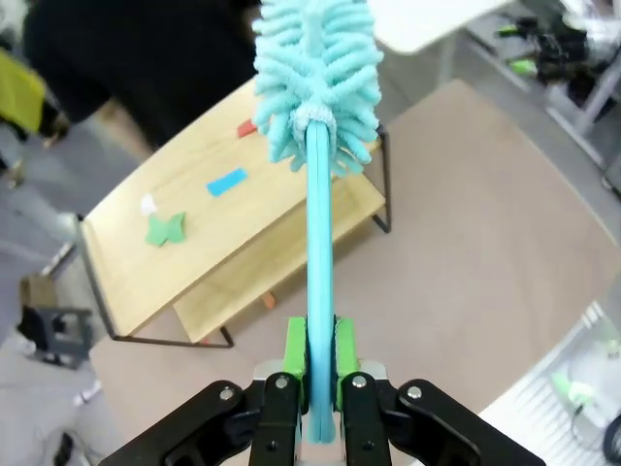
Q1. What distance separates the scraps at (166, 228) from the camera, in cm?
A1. I'd say 41.3 cm.

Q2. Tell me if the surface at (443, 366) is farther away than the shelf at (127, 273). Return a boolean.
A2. true

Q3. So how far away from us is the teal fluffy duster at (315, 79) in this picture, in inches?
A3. I'd estimate 5.5 in.

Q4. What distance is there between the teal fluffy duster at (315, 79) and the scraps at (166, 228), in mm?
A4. Close to 335 mm.

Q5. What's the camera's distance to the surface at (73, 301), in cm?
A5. 190.8 cm.

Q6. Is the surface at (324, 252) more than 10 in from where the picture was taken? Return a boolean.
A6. false

